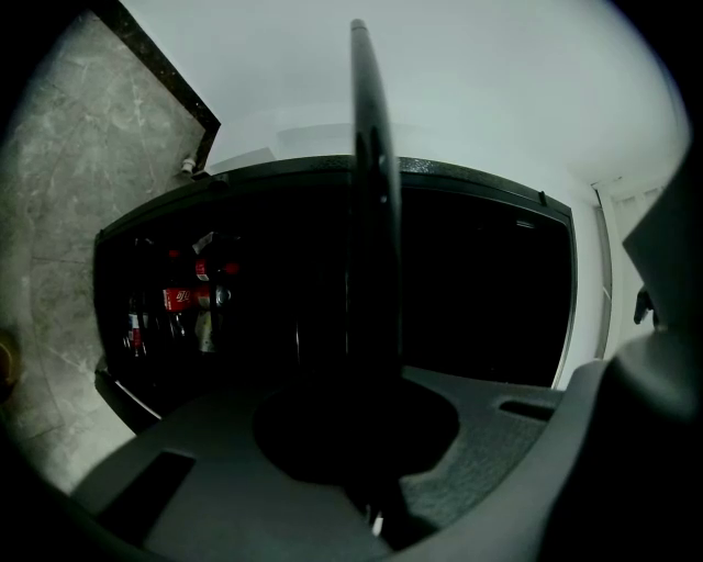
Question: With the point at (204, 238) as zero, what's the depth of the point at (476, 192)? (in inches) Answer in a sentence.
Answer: Depth difference is -2.9 inches.

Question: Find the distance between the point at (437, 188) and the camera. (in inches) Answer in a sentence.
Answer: It's 5.4 inches away.

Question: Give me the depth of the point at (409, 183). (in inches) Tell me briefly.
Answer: Looks like 5.4 inches.

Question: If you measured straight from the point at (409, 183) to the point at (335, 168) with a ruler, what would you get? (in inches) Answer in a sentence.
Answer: It comes to 2.7 inches.

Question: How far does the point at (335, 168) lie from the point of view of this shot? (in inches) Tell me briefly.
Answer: 5.3 inches, roughly.

